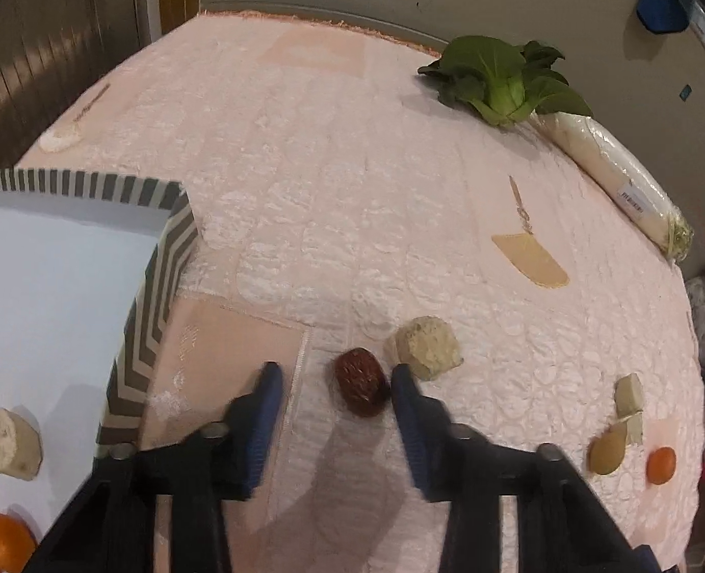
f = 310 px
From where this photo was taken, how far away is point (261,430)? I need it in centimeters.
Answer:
Point (261,430) appears at a camera distance of 8.4 centimeters.
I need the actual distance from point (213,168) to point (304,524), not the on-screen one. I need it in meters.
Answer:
A string stretched from point (213,168) to point (304,524) would measure 0.191 meters.
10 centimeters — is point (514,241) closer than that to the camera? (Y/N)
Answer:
N.
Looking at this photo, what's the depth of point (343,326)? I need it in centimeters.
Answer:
Relative to the camera, point (343,326) sits at a depth of 14.1 centimeters.
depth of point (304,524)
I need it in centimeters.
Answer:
The camera sees point (304,524) at a depth of 9.9 centimeters.
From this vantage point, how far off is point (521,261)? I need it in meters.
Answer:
The camera is separated from point (521,261) by 0.191 meters.
